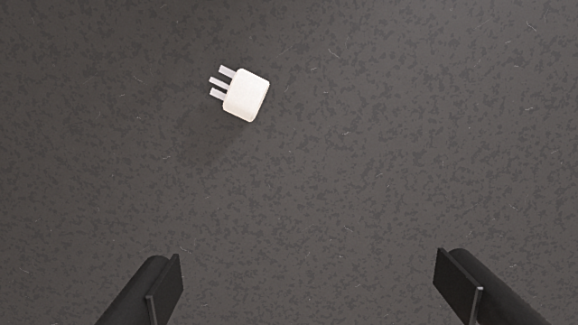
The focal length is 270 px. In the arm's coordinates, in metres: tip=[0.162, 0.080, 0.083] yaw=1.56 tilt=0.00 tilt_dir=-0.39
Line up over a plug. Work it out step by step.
Plug: at (241, 92)
Spot straight below the gripper: (293, 161)
Error right in the image ≈ -0.045 m
Error up in the image ≈ 0.071 m
Image right, in the arm's axes = (cos(yaw), sin(yaw)) = (cos(1.56), sin(1.56)) = (0.011, 1.000)
Image up, in the arm's axes = (-sin(yaw), cos(yaw)) = (-1.000, 0.011)
Move = error right · image right + error up · image up = -0.045 · (0.011, 1.000) + 0.071 · (-1.000, 0.011) = (-0.071, -0.044) m
New position = tip + move = (0.162, 0.080) + (-0.071, -0.044) = (0.091, 0.036) m
Distance to move = √((-0.071)² + (-0.044)²) = 0.084 m
Lined up before moving (within 0.02 m)? 0.084 ≥ 0.02, so no
